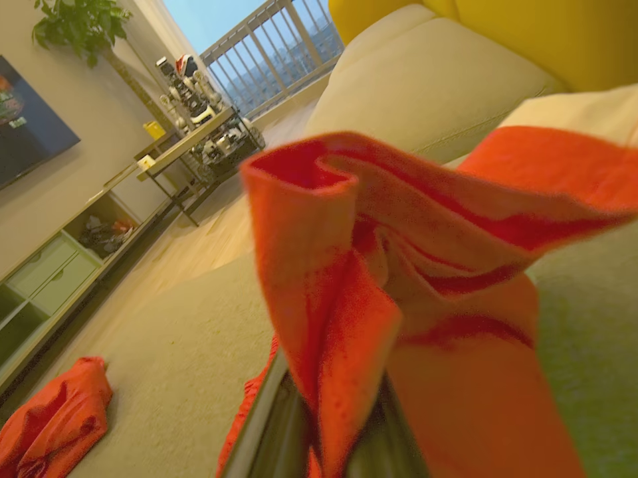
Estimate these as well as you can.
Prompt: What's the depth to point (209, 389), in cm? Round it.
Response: 27

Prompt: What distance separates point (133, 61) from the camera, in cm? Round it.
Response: 298

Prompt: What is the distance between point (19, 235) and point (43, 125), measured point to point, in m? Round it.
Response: 0.76

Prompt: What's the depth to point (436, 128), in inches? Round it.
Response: 21

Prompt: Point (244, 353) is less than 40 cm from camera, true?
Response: yes

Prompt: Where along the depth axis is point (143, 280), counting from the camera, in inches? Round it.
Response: 76

